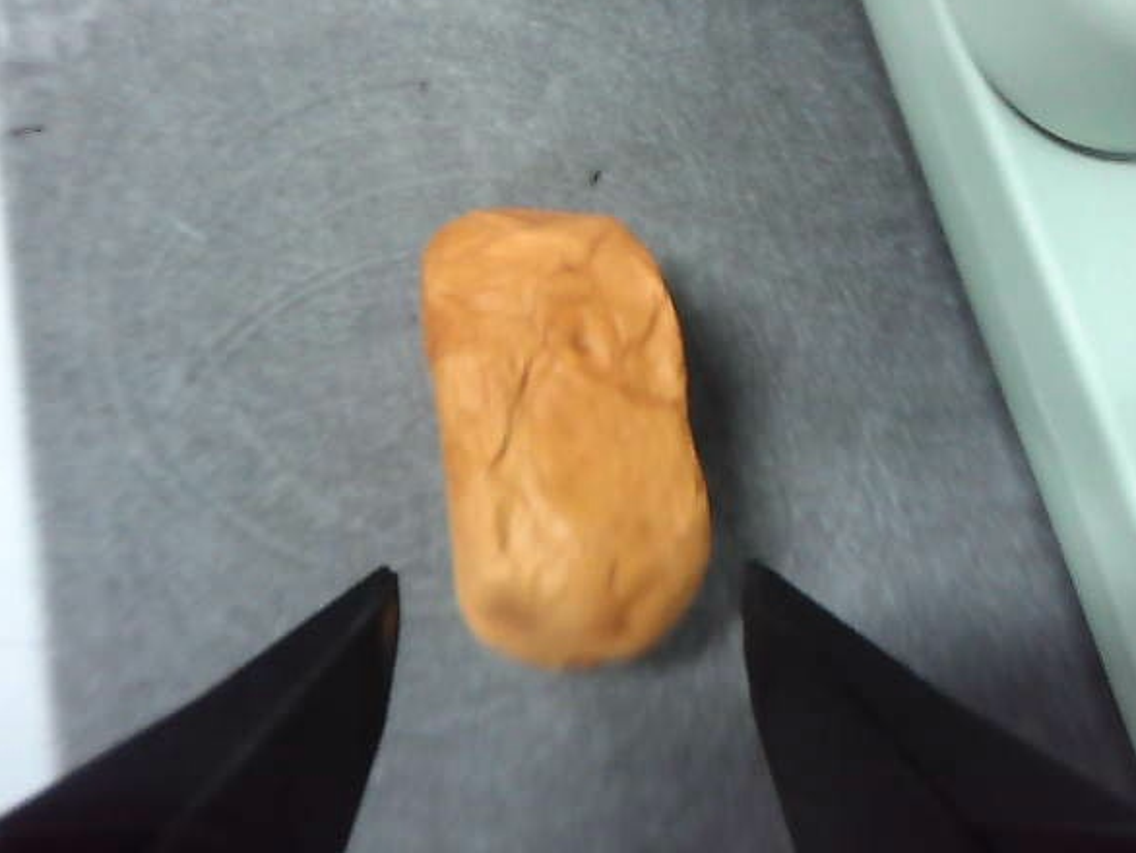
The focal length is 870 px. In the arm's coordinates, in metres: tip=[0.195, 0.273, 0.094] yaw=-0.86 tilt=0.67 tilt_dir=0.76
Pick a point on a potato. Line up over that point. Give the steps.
Potato: pixel (565, 431)
Going straight down, the gripper lands at: (577, 603)
Offset right in the image ~ -0.003 m
Offset up in the image ~ 0.029 m
Image right, in the arm's axes = (cos(yaw), sin(yaw)) = (cos(-0.86), sin(-0.86)) = (0.652, -0.758)
Image up, in the arm's axes = (-sin(yaw), cos(yaw)) = (0.758, 0.652)
Move = offset right * image right + offset up * image up = -0.003 * (0.652, -0.758) + 0.029 * (0.758, 0.652) = (0.020, 0.021) m
Target = tip + move = (0.195, 0.273) + (0.020, 0.021) = (0.215, 0.294) m
Distance to move = sqrt(0.020**2 + 0.021**2) = 0.029 m
Lined up before the move (within 0.02 m)? 0.029 >= 0.02, so no
